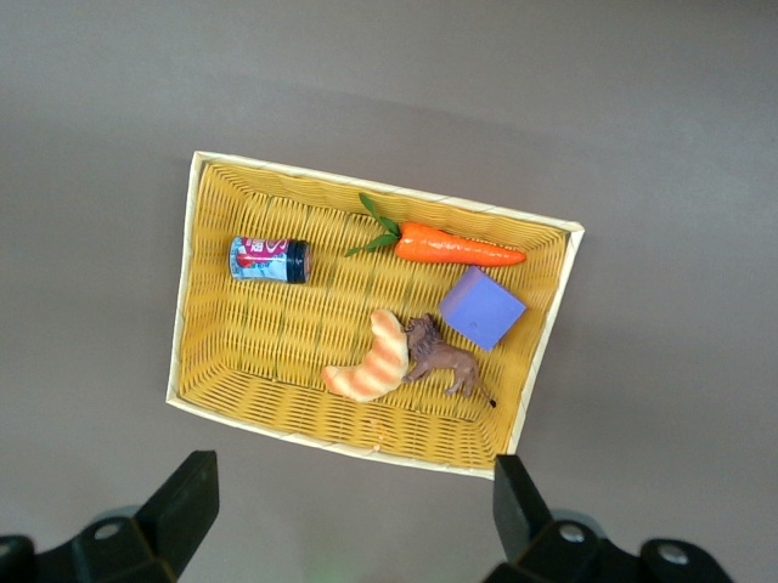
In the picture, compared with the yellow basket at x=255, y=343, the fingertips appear lower.
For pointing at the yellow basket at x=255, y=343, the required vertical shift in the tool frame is down.
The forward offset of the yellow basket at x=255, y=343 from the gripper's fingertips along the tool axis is 39.6 centimeters.
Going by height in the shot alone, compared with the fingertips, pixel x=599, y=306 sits higher.
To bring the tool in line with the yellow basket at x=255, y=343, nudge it left.
